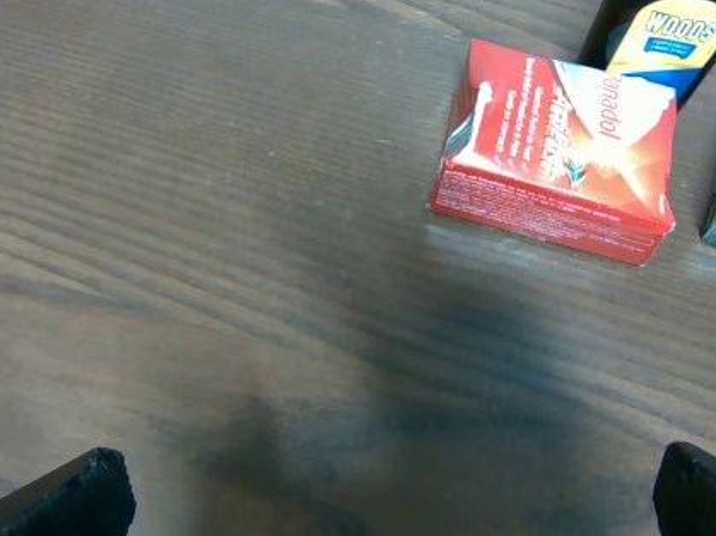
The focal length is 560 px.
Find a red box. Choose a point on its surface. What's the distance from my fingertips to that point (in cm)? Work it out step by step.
Where the fingertips would meet: at (374, 475), depth ≈ 9.5 cm
Red box: at (556, 157), depth ≈ 20.0 cm
Ahead = object depth − fingertip depth = 20.0 − 9.5 = 10.5 cm
Right of the fingertips ≈ 6.4 cm
Down from the fingertips ≈ -7.8 cm
Distance = √(ahead² + right² + down²) = √(10.5² + 6.4² + (-7.8)²) = 14.6 cm
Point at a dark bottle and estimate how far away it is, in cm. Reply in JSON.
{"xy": [674, 12], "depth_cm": 20.1}
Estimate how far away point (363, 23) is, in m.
0.275
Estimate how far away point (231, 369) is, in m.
0.188
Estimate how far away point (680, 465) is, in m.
0.085
